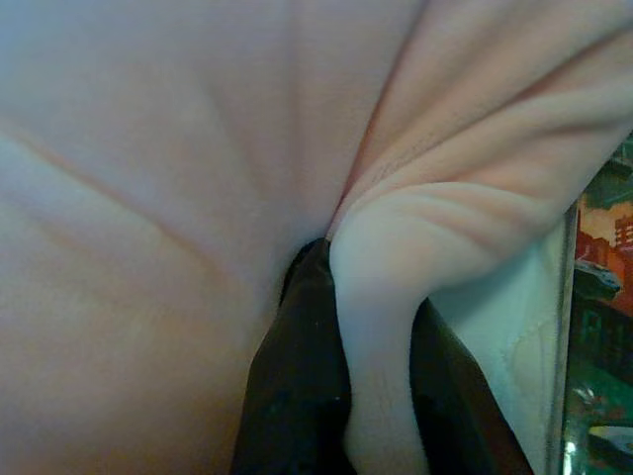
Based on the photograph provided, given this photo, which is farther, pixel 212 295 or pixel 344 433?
pixel 212 295

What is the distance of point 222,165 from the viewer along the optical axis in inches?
2.98

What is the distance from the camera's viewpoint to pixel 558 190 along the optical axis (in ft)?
0.296

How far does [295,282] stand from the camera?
0.068 m

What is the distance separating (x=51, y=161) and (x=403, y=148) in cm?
6.6

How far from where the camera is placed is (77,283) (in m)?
0.071

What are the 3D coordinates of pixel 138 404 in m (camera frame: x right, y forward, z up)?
(-0.032, 0.071, -0.030)

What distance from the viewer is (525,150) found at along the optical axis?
0.084 metres

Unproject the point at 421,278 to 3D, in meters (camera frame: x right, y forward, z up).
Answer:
(0.017, 0.066, -0.007)

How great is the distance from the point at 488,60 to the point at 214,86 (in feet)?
0.174

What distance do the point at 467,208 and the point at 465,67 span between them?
0.028 m

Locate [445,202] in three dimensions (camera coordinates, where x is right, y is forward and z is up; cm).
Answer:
(2.5, 7.8, 0.6)

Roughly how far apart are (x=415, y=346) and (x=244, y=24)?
61 millimetres

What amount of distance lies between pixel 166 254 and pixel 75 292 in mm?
17

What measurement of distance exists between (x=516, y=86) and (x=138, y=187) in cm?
7.5

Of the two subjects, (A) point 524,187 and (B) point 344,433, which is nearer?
(B) point 344,433

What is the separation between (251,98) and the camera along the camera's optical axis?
0.244 feet

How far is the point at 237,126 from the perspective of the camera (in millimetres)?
75

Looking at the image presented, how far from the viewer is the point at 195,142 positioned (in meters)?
0.072

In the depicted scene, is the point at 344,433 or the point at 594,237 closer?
the point at 344,433

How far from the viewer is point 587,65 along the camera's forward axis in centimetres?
8.1
